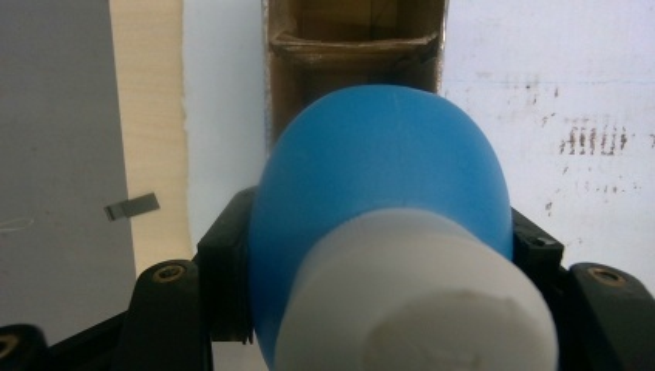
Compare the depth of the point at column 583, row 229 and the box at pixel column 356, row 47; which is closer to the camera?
The box at pixel column 356, row 47.
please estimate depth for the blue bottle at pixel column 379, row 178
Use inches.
Approximately 3.2 inches.
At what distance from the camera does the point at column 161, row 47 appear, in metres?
Approximately 0.368 metres.
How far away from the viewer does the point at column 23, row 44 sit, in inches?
Approximately 38.5 inches.
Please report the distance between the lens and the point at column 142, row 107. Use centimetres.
Approximately 38.3 centimetres.
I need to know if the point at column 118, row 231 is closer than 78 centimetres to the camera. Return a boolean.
False
